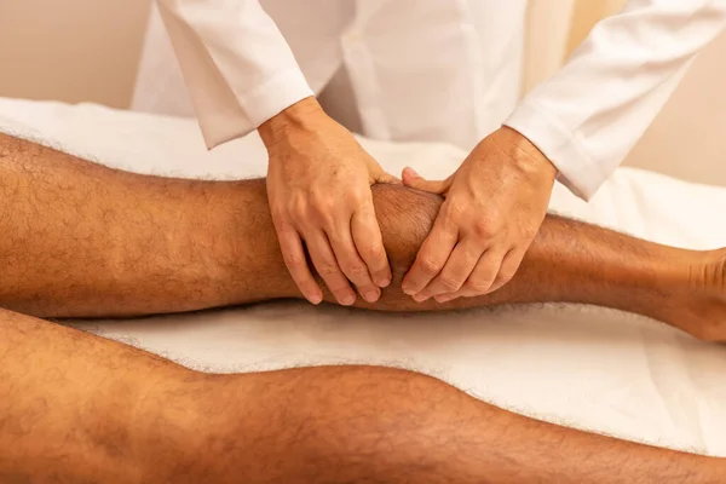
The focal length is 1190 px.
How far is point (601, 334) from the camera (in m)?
1.116
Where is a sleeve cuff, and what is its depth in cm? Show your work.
Location: (255, 108)
Edges: (205, 138), (304, 79)
Apparent span = √((304 − 205)² + (138 − 79)²) = 115 px
Real span ≈ 10.5 cm
Depth = focal length × real span ÷ apparent span = 1190 × 10.5 ÷ 115 = 108.7 cm
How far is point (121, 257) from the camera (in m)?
1.054
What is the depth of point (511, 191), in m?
1.026
